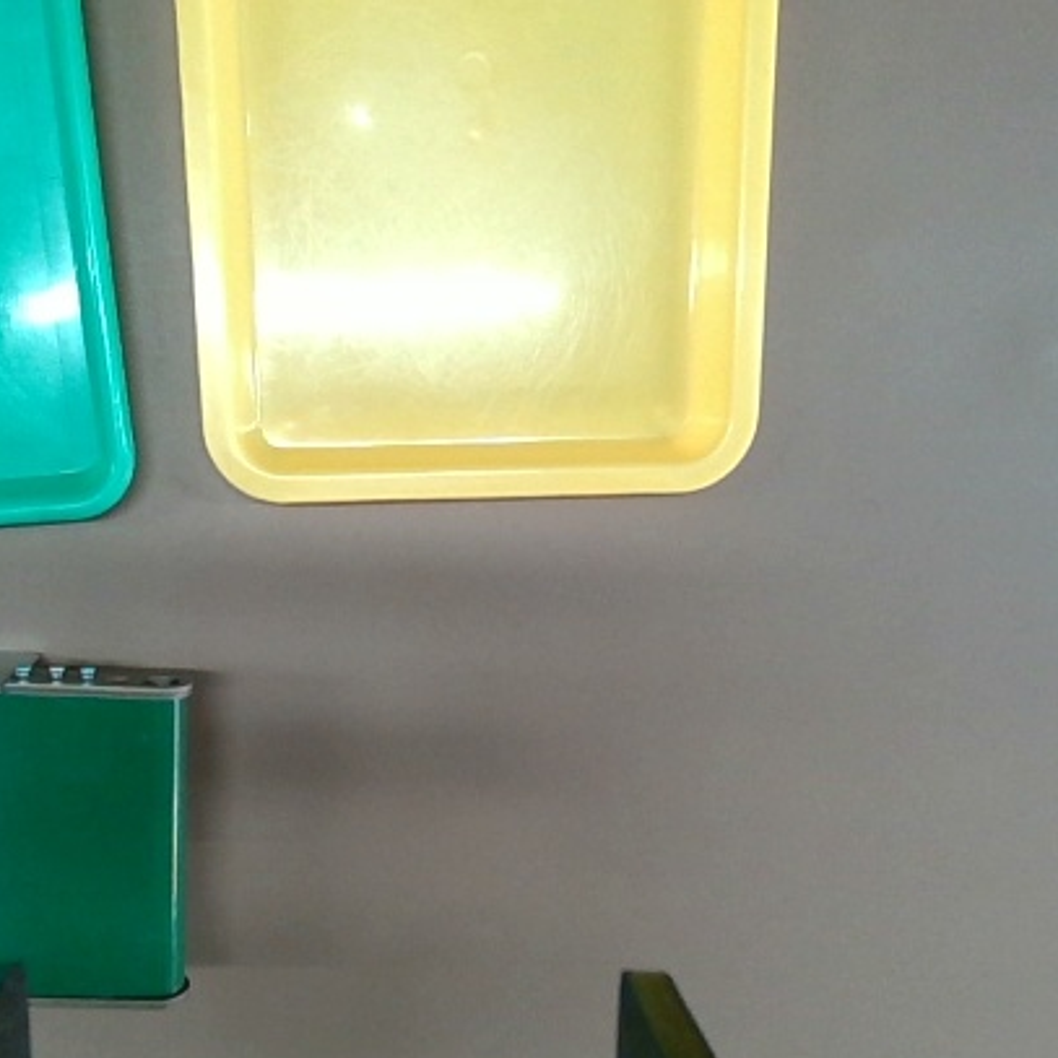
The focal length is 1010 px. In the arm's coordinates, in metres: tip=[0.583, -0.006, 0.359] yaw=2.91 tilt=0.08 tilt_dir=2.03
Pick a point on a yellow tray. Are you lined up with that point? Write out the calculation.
Yellow tray: at (482, 214)
Going straight down, the gripper lands at: (336, 622)
Error right in the image ≈ 0.073 m
Error up in the image ≈ 0.198 m
Image right, in the arm's axes = (cos(yaw), sin(yaw)) = (cos(2.91), sin(2.91)) = (-0.973, 0.230)
Image up, in the arm's axes = (-sin(yaw), cos(yaw)) = (-0.230, -0.973)
Move = error right × image right + error up × image up = 0.073 × (-0.973, 0.230) + 0.198 × (-0.230, -0.973) = (-0.117, -0.176) m
Goal = tip + move = (0.583, -0.006) + (-0.117, -0.176) = (0.466, -0.182) m
Length of the move = √((-0.117)² + (-0.176)²) = 0.211 m
Lined up (within 0.02 m)? 0.211 ≥ 0.02, so no
